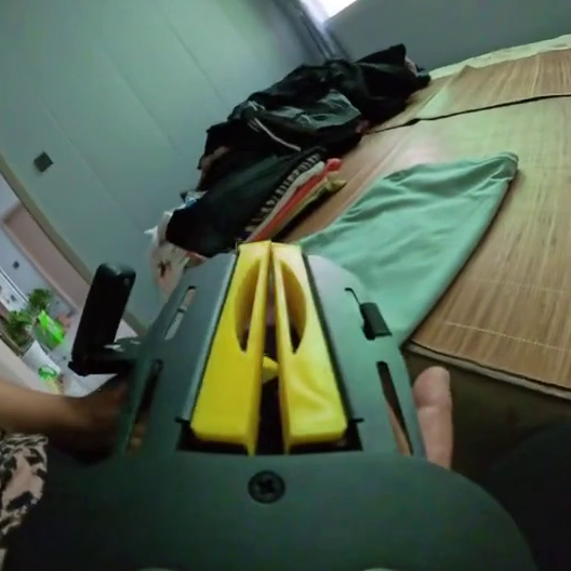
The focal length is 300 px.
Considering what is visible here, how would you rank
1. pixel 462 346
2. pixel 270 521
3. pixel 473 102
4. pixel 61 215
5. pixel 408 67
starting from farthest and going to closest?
pixel 61 215 → pixel 408 67 → pixel 473 102 → pixel 462 346 → pixel 270 521

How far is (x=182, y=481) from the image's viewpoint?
0.048 m

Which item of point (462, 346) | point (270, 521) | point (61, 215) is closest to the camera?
point (270, 521)

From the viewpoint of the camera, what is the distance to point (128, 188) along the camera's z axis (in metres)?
1.947

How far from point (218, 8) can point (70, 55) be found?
1368 mm

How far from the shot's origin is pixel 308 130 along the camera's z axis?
1.023m

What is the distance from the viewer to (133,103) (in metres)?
1.822

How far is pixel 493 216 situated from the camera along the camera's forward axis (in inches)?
15.59

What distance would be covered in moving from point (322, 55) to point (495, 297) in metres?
3.044

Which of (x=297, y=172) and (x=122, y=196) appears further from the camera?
(x=122, y=196)

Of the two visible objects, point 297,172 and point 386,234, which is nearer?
point 386,234

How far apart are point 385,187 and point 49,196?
2.163 metres

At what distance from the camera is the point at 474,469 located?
228mm

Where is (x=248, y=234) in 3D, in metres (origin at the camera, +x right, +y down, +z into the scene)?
(-0.093, -0.128, 0.743)

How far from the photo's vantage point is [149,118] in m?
1.917

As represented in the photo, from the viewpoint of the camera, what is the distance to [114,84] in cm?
170.5

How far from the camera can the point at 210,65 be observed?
206.4 centimetres

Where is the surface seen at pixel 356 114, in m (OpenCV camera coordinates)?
(0.284, -0.662, 1.048)

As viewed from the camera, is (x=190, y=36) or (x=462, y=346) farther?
(x=190, y=36)

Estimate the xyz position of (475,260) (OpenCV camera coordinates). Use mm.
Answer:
(261, -30, 370)

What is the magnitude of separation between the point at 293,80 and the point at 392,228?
43.23 inches

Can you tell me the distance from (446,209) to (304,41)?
3005mm

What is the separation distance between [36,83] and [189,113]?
1231 mm
